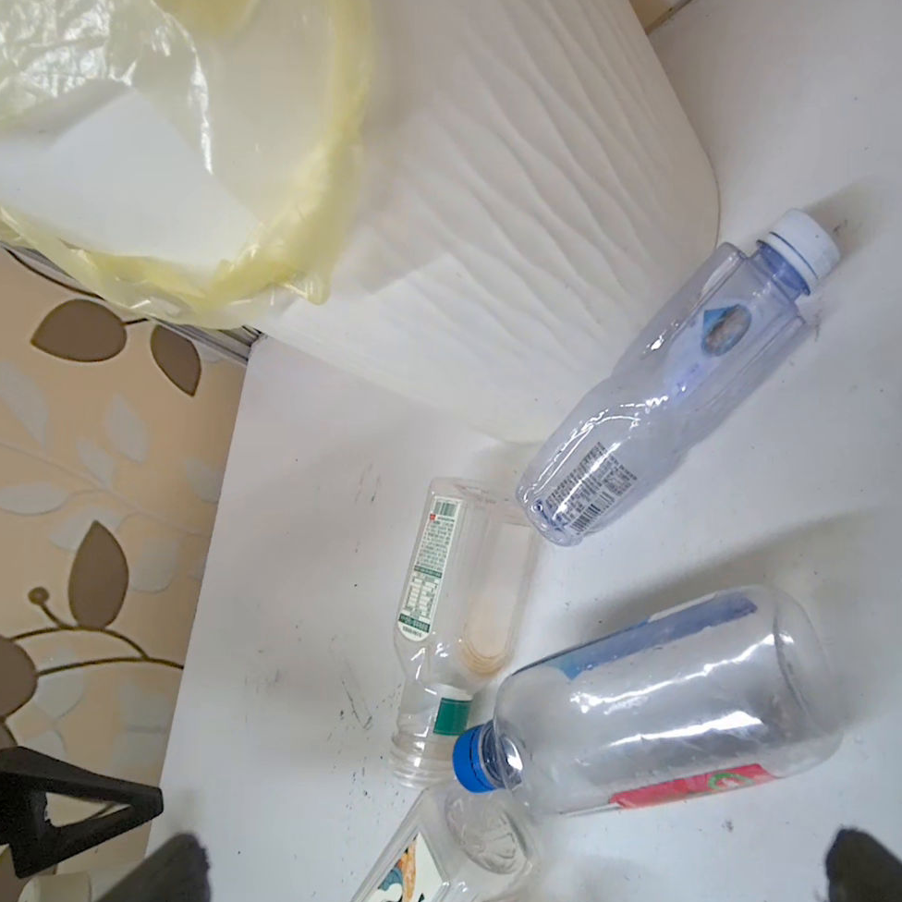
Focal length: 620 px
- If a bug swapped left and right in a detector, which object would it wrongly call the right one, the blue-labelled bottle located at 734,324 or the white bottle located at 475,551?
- The white bottle.
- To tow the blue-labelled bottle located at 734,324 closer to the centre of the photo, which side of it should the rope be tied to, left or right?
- Left.
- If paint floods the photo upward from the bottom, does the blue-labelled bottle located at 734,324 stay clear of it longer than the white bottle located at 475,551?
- Yes.
